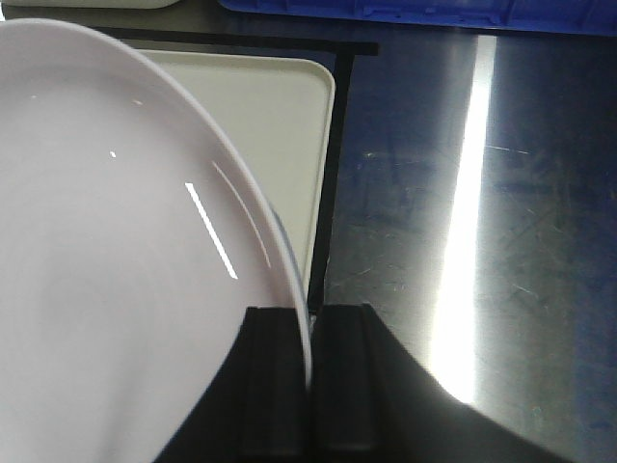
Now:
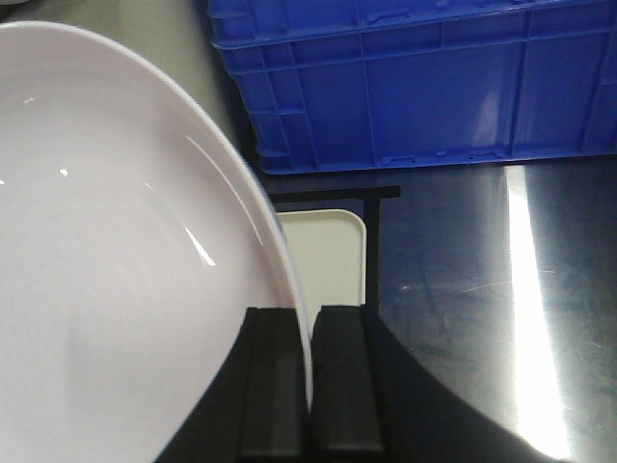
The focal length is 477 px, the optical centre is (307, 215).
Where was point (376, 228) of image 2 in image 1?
[346, 87]
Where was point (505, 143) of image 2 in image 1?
[503, 7]
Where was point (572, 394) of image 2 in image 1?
[524, 275]
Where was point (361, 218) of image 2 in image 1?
[331, 73]
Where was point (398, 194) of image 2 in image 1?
[375, 52]
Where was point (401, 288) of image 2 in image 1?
[365, 155]
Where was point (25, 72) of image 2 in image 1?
out of view
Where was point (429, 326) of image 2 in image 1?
[389, 196]
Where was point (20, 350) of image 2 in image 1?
out of view
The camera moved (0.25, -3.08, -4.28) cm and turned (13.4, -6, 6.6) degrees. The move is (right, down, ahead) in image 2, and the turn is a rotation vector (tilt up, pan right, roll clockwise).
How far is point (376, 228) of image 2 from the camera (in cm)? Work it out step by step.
Same point in image 1: (346, 87)
Lens distortion: small
Without the rotation = (346, 87) rotated by (-13.4, 6, -6.6) degrees = (386, 194)
Parallax in y = 194 - 228 = -34 px
Pixels from centre = 194 - 215 = -21 px
Depth = (focal length * move down - pixels from centre * move ahead) / parallax = (477 * (-3.08) - (-21) * (-4.28)) / (-34) = (-1469.16 - 89.88) / (-34) = -1559.04 / (-34) = 45.9 cm
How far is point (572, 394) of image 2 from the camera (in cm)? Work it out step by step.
Same point in image 1: (524, 275)
Lens distortion: small
Without the rotation = (524, 275) rotated by (-13.4, 6, -6.6) degrees = (615, 369)
Parallax in x = 615 - 572 = 43 px
Pixels from centre = 615 - 307 = 308 px
Depth = (focal length * move right - pixels from centre * move ahead) / parallax = (477 * 0.25 - 308 * (-4.28)) / 43 = (119.25 - (-1318.24)) / 43 = 1437.49 / 43 = 33.4 cm
